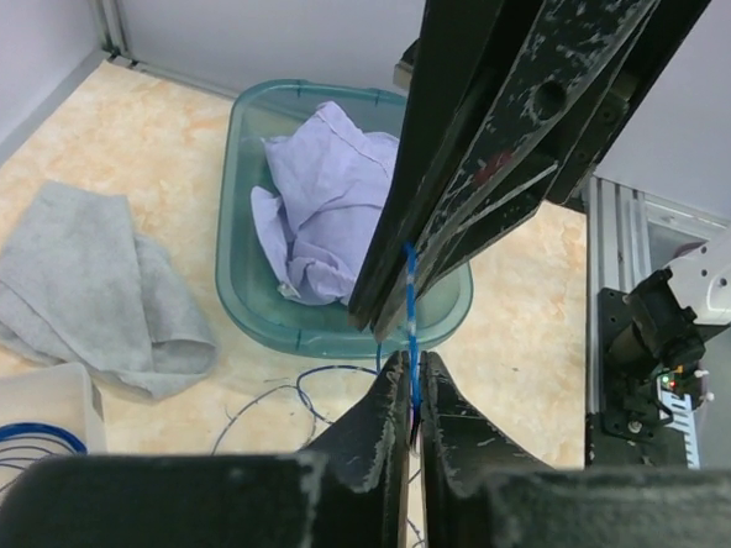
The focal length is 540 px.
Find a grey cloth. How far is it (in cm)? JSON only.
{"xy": [88, 303], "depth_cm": 48.3}
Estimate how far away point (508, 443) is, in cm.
8.8
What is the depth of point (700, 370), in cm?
64.7
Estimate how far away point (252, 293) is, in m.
0.568
